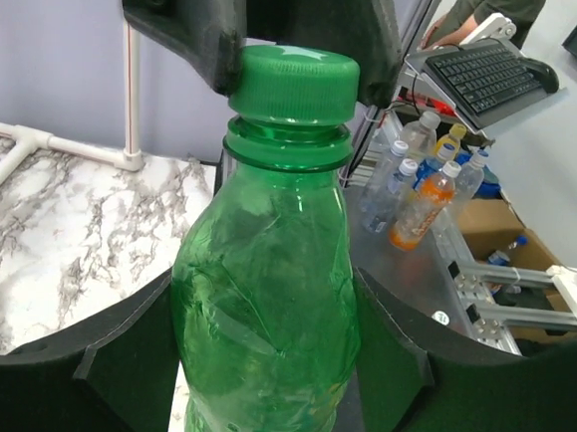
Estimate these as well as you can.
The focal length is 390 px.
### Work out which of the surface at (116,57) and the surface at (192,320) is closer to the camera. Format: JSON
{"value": "surface at (192,320)"}

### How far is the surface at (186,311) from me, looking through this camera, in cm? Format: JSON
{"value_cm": 11.1}

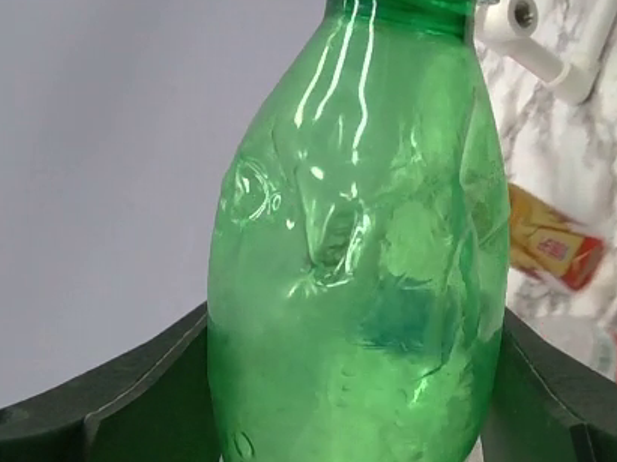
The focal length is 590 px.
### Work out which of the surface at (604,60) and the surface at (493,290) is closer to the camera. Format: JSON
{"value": "surface at (493,290)"}

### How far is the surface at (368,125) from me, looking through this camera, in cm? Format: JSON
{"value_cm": 9.5}

